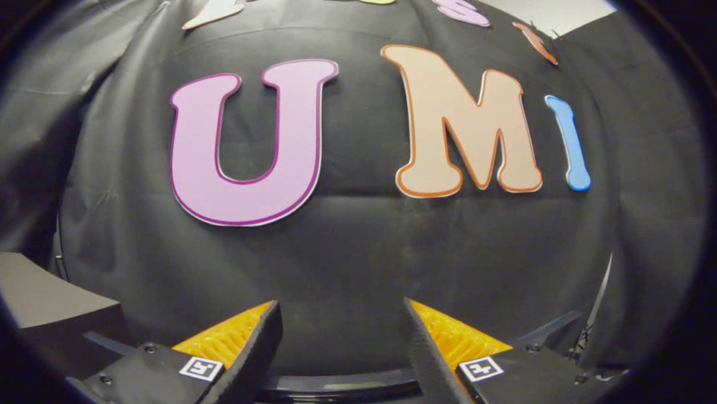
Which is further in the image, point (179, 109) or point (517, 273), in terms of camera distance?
point (517, 273)

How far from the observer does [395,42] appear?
1.204 ft

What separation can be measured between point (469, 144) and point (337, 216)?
0.774ft

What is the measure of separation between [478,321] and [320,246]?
30.5 cm

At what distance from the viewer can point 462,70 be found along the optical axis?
374 millimetres

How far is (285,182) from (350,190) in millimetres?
88

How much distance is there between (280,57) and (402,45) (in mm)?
210

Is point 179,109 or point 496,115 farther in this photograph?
point 496,115

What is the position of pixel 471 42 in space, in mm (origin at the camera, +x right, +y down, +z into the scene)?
(255, -407, 400)

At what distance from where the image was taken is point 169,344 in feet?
0.90

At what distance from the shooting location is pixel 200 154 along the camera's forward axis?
0.31m

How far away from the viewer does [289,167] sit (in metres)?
0.32

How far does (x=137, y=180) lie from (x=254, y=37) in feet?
1.20

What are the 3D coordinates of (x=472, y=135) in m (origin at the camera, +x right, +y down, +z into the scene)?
(0.179, -0.120, 0.351)

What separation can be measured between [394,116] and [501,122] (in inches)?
7.90

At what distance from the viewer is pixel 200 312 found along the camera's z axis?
29.0cm

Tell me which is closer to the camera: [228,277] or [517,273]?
[228,277]

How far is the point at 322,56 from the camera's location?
1.129 feet

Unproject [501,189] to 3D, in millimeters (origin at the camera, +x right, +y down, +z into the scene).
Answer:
(236, -26, 362)

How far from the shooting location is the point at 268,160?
321mm

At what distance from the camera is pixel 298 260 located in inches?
12.44
